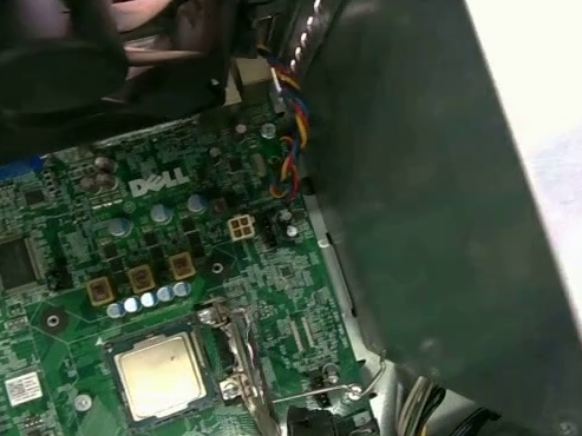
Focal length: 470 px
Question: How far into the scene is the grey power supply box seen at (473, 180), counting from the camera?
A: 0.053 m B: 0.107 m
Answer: B: 0.107 m

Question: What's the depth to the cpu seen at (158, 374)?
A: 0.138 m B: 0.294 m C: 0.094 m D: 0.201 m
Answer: D: 0.201 m

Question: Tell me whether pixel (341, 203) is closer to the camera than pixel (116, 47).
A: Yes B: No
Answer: B: No

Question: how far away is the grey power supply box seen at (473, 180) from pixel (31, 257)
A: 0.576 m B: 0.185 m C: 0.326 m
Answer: B: 0.185 m

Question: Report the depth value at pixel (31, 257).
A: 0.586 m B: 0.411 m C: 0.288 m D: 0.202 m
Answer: D: 0.202 m

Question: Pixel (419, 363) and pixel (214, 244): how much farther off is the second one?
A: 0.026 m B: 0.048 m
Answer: B: 0.048 m

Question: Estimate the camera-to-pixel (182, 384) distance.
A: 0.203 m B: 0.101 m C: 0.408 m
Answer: A: 0.203 m

